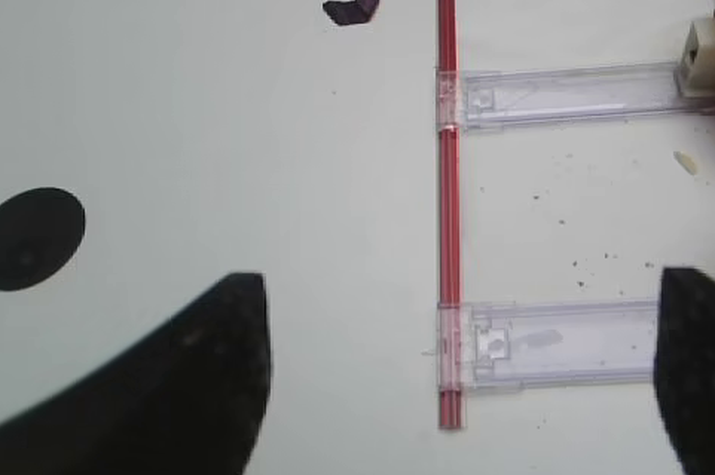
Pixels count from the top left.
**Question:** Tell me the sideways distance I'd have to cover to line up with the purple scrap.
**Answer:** left: 6.3 cm

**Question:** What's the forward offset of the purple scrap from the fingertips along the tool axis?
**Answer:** 35.3 cm

